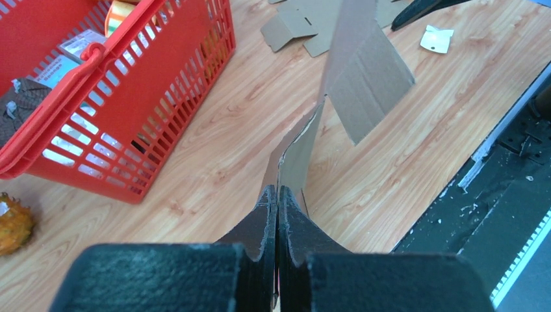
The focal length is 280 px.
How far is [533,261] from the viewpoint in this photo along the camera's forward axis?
0.365m

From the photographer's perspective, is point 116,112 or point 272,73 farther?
point 272,73

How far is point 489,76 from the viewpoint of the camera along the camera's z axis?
501mm

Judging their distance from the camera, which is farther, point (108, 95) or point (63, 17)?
point (63, 17)

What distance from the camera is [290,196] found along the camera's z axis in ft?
0.410

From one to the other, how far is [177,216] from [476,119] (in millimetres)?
523

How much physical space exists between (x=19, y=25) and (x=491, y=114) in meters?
0.797

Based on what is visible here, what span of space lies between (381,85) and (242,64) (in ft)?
1.594

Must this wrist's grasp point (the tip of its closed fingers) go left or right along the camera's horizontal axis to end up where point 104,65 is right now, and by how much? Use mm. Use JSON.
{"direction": "left", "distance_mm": 189}

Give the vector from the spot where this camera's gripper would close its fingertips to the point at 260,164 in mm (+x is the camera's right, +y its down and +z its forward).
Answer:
(-32, -8, 331)

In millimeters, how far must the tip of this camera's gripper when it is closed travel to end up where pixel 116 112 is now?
299

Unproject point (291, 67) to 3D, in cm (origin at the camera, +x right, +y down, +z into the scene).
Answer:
(2.2, -18.3, 56.5)

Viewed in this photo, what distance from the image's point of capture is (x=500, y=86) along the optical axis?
489 mm

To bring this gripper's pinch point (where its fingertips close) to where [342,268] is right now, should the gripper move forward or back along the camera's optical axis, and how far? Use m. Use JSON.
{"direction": "back", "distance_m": 0.117}

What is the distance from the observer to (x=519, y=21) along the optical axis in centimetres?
54.6

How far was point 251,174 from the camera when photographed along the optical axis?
0.474 meters

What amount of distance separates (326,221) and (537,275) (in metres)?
0.276

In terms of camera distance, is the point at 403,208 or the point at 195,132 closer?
the point at 403,208

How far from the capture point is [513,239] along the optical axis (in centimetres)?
37.7

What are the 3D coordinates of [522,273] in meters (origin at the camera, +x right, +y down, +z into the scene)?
(0.314, 0.149, 0.361)

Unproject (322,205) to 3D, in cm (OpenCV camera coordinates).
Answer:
(6.5, 7.3, 43.6)

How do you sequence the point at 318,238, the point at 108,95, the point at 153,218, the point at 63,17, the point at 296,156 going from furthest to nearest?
the point at 63,17
the point at 153,218
the point at 108,95
the point at 296,156
the point at 318,238

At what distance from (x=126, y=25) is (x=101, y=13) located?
341mm

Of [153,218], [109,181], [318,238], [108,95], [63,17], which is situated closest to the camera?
[318,238]

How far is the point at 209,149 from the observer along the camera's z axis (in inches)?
19.86

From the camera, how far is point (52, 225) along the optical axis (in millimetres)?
476

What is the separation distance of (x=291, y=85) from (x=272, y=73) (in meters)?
0.051
